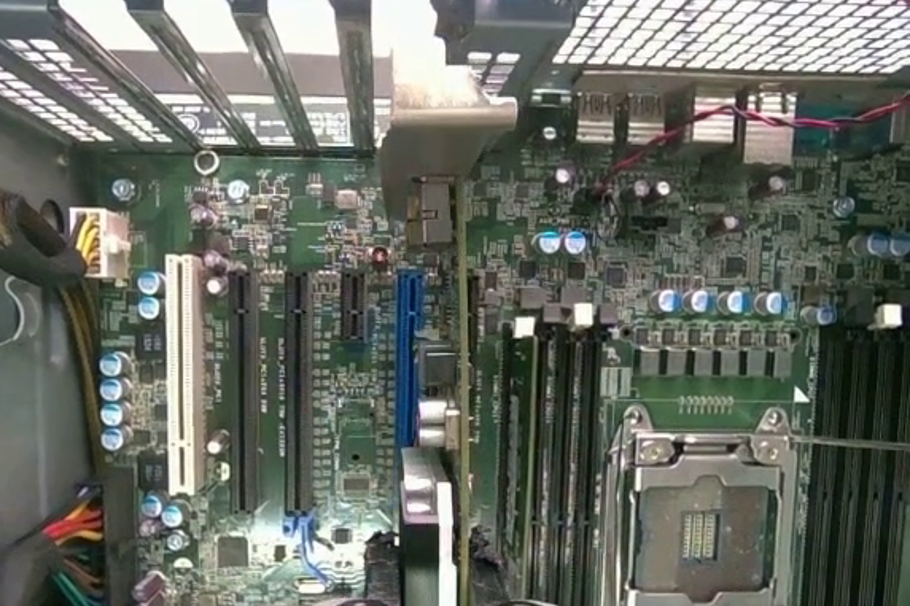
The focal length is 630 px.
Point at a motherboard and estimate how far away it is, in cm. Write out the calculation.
Pixel: (646, 318)
Edge pixels: (103, 385), (813, 410)
Apparent span = sqrt((813 - 103)^2 + (410 - 385)^2) = 710 px
Real span: about 27.1 cm
Distance from the camera = focal length * real span / apparent span = 630 * 27.1 / 710 = 24.0 cm
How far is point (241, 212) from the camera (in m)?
0.231
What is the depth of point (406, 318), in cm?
22.8
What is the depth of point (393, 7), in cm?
12.6
